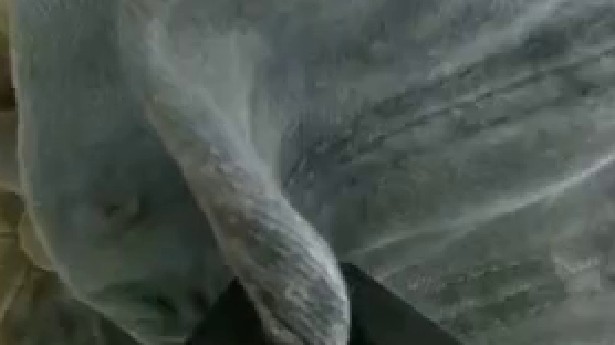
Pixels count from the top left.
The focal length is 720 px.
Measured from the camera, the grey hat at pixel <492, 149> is 10.4 cm away.
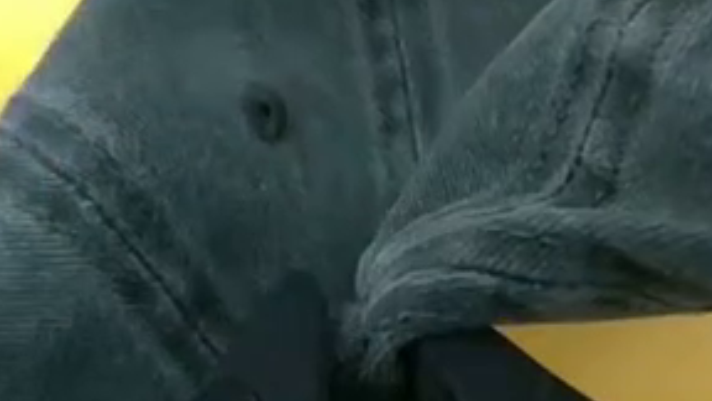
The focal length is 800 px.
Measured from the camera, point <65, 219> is 11.3 cm away.
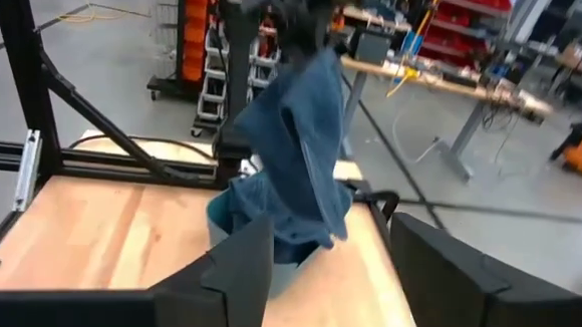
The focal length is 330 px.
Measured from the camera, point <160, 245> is 60.7 cm away.
